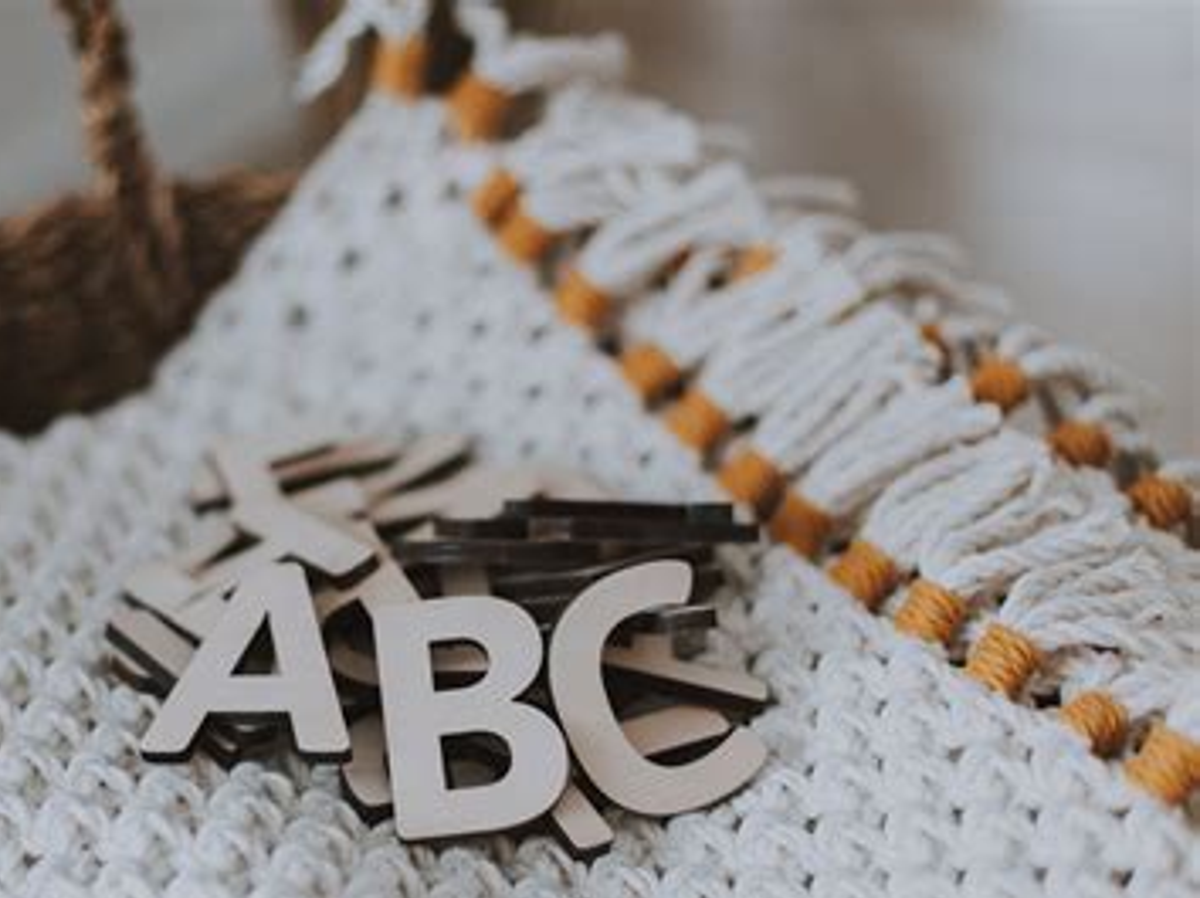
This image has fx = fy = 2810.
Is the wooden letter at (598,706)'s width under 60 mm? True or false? true
